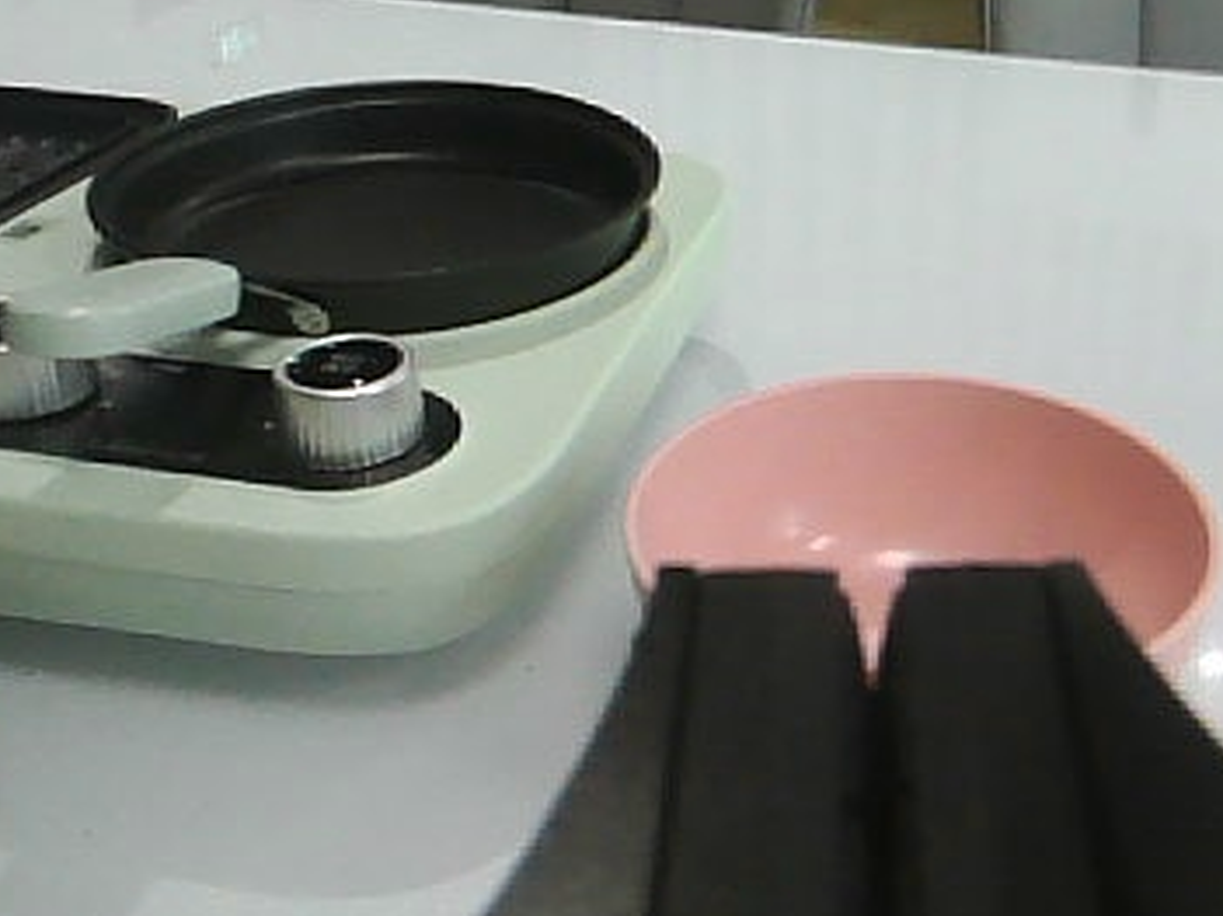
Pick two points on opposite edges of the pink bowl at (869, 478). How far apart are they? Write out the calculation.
True span ≈ 13.1 cm
Edge pixels: (628, 514), (1213, 527)
Apparent span = √((1213 − 628)² + (527 − 514)²) = 585 px
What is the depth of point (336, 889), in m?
0.354
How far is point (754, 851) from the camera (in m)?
0.083
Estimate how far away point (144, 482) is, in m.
0.386
